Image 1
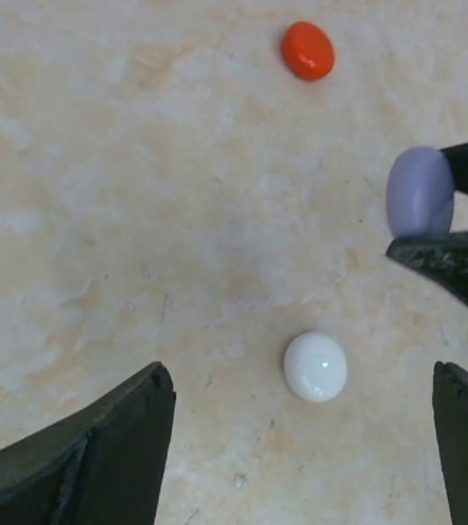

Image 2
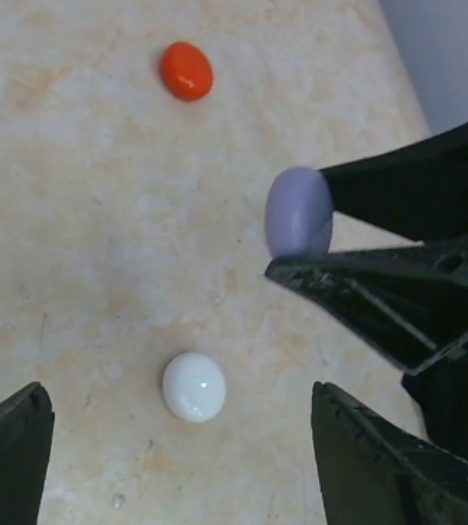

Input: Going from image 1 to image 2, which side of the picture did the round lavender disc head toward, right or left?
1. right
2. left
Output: 2
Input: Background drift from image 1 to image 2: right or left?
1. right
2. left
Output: 2
